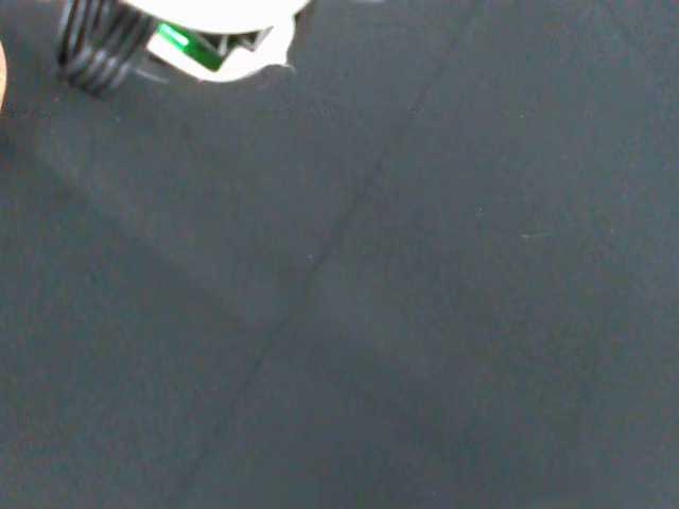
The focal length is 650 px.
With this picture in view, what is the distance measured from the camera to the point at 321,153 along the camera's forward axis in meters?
0.37

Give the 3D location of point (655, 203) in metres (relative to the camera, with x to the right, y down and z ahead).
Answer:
(0.258, -0.043, 0.541)

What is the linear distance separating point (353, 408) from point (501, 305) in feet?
0.43

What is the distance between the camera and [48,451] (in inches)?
10.70

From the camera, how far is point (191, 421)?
0.30m

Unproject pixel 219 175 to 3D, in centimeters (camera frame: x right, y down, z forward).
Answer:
(-6.4, -4.1, 33.5)

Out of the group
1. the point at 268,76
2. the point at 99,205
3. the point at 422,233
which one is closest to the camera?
the point at 99,205

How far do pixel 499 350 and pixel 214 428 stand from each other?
195 mm

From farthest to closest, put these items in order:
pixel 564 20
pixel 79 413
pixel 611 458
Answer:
pixel 564 20, pixel 611 458, pixel 79 413

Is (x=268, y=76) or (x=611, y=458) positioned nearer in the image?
(x=268, y=76)

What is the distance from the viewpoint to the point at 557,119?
492mm

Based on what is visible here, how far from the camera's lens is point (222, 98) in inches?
13.55

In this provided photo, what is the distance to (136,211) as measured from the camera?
309 mm

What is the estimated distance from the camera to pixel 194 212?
324mm

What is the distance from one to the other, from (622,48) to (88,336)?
0.49 metres

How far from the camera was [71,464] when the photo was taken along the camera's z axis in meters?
0.28

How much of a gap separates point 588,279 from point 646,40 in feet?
0.81

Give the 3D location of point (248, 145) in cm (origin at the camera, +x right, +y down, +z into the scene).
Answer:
(-5.0, -5.9, 34.7)

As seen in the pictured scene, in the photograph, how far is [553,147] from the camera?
48.3 centimetres

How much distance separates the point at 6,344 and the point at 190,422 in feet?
0.28

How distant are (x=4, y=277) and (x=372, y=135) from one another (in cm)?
21.6

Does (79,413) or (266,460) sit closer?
(79,413)

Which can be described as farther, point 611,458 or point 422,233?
point 611,458
